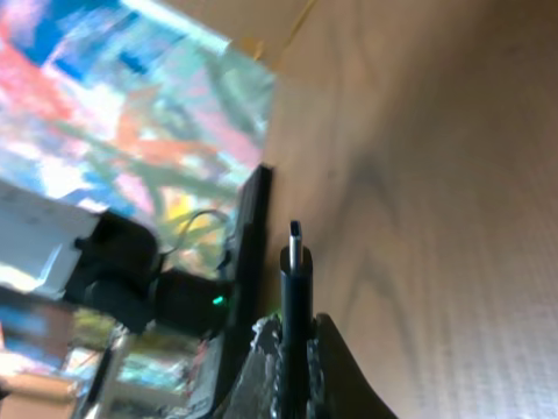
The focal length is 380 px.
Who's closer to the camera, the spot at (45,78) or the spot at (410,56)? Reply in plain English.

It looks like the spot at (410,56) is nearer.

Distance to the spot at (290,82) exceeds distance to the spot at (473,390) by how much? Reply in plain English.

By about 460 millimetres.

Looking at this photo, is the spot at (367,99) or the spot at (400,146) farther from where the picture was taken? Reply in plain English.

The spot at (367,99) is further.

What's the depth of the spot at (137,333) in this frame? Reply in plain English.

I'd estimate 339 millimetres.

